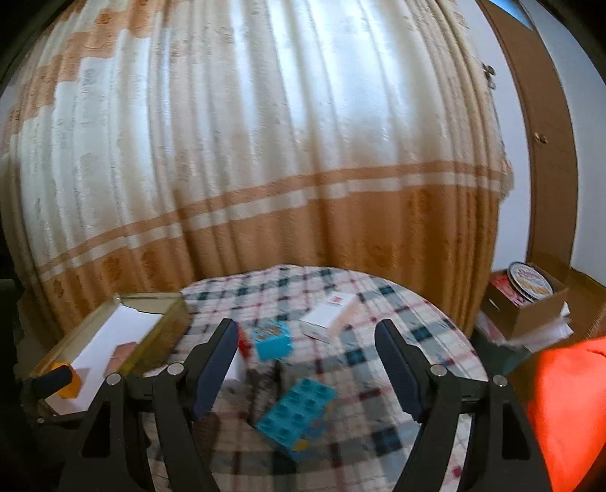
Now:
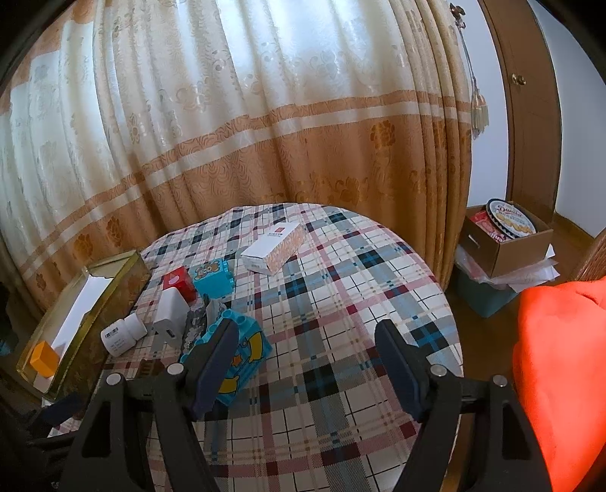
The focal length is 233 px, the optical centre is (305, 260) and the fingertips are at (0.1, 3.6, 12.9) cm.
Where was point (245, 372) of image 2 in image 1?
[315, 432]
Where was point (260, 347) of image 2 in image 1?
[327, 409]
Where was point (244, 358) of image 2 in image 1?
[314, 420]
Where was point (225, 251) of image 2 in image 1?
[275, 311]
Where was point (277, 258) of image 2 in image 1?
[335, 327]
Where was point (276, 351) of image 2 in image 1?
[343, 414]
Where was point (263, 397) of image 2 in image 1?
[333, 454]
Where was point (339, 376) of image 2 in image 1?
[403, 435]
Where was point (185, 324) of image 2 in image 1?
[248, 383]
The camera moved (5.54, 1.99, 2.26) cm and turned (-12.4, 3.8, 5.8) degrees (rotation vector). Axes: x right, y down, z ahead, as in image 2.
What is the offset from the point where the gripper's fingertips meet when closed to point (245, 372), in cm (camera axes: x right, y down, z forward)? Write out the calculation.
Same point in image 1: (315, 432)
Lens distortion: too large to triangulate
Estimated depth ~ 15.5 cm
Right of the camera ~ -4.5 cm
Down from the camera ~ 8.3 cm
From the fingertips = (right, down, depth) - fingertips = (-4.5, 8.3, 15.5) - (0.1, 3.6, 12.9) = (-4.6, 4.7, 2.6) cm
Would closing now pinch that exact spot? no
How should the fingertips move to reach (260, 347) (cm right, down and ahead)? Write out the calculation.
Same point in image 1: (327, 409)
Lens distortion: too large to triangulate
Estimated depth ~ 16.5 cm
Right of the camera ~ -3.4 cm
Down from the camera ~ 6.5 cm
From the fingertips = (right, down, depth) - fingertips = (-3.4, 6.5, 16.5) - (0.1, 3.6, 12.9) = (-3.5, 2.9, 3.6) cm
Would closing now pinch that exact spot? no
